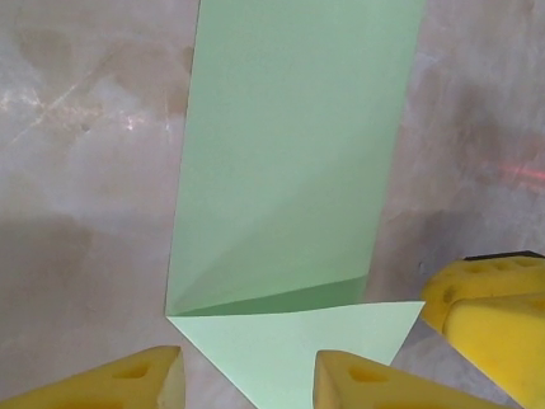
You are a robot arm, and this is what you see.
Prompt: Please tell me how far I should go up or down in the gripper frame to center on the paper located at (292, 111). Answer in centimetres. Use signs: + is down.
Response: -3.0

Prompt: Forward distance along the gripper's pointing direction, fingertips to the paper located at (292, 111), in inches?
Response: 2.7

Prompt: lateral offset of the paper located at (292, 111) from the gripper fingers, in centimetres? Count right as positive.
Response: 1.2

